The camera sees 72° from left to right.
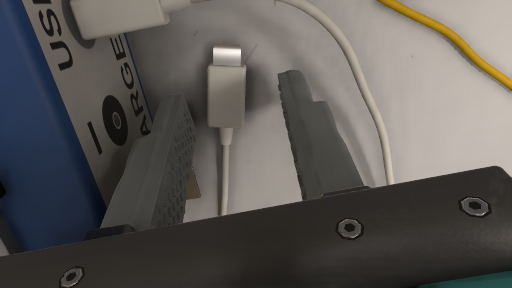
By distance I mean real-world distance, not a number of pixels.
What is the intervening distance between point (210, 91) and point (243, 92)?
0.015 metres

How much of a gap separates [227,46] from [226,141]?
44 millimetres

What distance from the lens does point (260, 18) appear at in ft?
0.506

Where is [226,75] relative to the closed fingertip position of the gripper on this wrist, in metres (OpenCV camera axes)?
(-0.004, -0.013, 0.003)

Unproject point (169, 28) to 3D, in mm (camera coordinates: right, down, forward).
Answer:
(-39, -51, 156)

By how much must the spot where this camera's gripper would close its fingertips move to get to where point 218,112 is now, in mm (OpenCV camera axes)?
(-8, 3, 10)

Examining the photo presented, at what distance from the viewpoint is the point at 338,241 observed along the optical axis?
0.190ft

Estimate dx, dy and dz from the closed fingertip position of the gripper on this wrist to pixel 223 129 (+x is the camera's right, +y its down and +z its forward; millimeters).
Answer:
(-6, 11, 14)

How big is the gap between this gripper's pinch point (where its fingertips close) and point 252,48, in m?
0.028

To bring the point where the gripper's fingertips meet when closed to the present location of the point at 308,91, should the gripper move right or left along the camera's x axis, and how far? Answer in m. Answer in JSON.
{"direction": "right", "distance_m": 0.028}

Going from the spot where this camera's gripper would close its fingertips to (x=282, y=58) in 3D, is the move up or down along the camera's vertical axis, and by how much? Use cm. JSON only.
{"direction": "up", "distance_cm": 2.2}

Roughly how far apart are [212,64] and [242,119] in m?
0.028

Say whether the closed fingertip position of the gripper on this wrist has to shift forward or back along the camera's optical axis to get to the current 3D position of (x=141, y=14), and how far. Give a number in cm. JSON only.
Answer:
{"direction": "back", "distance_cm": 3.9}

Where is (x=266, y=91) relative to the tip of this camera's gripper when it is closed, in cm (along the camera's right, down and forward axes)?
(1.4, -0.7, 1.5)

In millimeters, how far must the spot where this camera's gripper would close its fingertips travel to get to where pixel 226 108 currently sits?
10

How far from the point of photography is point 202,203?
0.190 meters

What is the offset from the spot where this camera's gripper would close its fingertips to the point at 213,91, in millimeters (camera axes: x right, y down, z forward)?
(-10, -6, 6)

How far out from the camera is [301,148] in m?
0.101

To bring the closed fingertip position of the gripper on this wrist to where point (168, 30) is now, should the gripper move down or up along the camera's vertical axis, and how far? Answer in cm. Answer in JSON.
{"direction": "up", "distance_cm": 3.3}

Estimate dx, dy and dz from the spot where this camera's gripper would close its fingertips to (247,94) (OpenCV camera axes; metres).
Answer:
(0.005, -0.006, 0.016)
